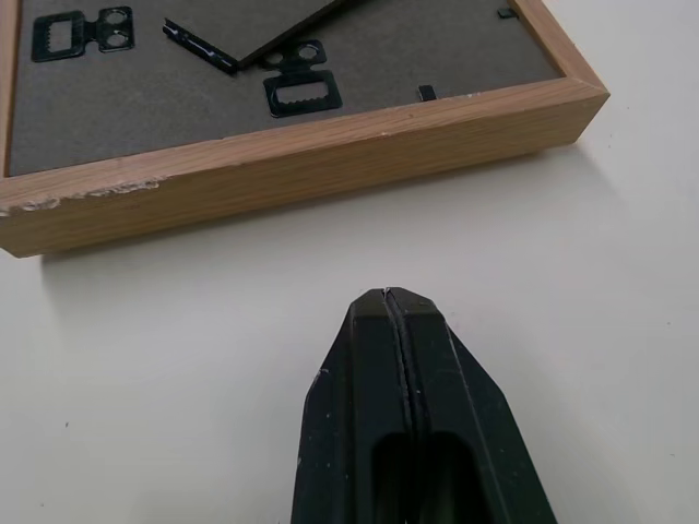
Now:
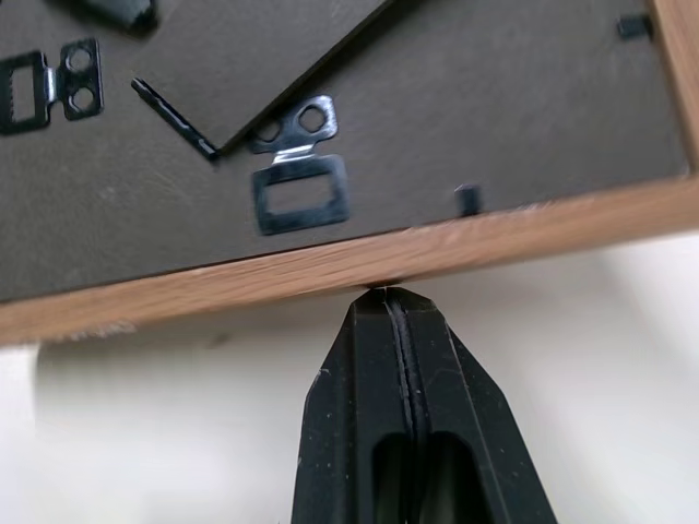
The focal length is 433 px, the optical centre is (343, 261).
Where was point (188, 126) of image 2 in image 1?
moved
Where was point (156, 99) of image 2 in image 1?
moved
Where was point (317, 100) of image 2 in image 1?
moved
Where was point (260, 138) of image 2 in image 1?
moved
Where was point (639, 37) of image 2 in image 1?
moved
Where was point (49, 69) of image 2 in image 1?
moved
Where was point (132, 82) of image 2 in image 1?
moved
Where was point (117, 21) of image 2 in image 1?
out of view
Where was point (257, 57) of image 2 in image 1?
out of view
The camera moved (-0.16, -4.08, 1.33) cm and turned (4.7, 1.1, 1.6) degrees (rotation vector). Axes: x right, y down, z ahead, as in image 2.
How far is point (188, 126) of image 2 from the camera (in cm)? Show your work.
In image 1: it moved, so can't triangulate
Depth: about 10.4 cm
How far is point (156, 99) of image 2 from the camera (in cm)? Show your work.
In image 1: it moved, so can't triangulate
Depth: about 10.6 cm
